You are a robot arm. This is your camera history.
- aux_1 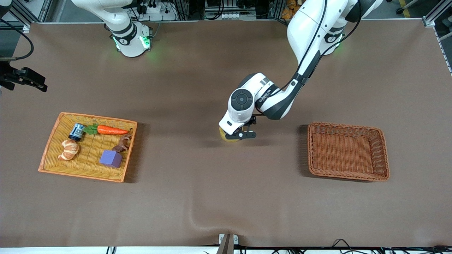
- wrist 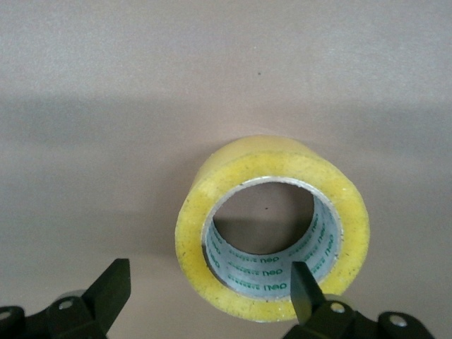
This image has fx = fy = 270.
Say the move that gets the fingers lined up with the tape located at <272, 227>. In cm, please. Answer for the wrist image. right: 4.3 centimeters; up: 1.7 centimeters
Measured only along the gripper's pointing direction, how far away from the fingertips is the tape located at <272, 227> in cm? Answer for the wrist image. 4.2 centimeters
